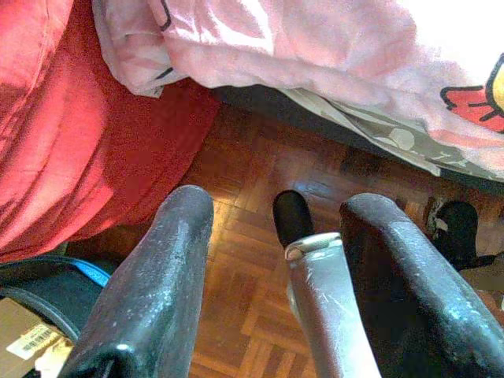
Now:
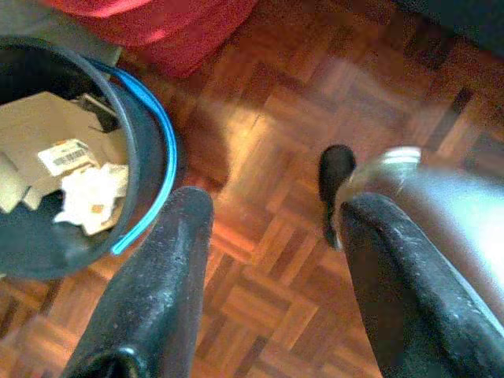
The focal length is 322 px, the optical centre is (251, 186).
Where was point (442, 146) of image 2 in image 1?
hidden
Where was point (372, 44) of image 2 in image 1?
[309, 168]
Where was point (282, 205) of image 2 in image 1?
[256, 327]
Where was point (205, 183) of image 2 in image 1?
hidden
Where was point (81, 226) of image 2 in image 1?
out of view
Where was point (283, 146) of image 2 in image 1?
[245, 272]
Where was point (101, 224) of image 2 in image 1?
out of view
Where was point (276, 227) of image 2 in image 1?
[254, 349]
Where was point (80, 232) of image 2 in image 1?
out of view
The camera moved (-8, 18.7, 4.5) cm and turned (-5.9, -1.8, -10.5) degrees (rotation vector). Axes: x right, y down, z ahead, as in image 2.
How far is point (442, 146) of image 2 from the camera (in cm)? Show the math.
Same point in image 1: hidden, so can't triangulate
Depth ≈ 60.4 cm
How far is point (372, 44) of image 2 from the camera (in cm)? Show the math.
Same point in image 1: (309, 168)
Lens distortion: small
Corrected for the turn = (309, 168) rotated by (5.9, 1.8, 10.5) degrees = (325, 146)
Disparity in y = 146 - 44 = 102 px
Pixels from centre = 146 - 186 = -40 px
Depth = (focal length × move down - pixels from centre × move ahead) / disparity = (322 × 18.7 - (-40) × 4.5) / 102 = (6021.4 - (-180)) / 102 = 6201.4 / 102 = 60.8 cm
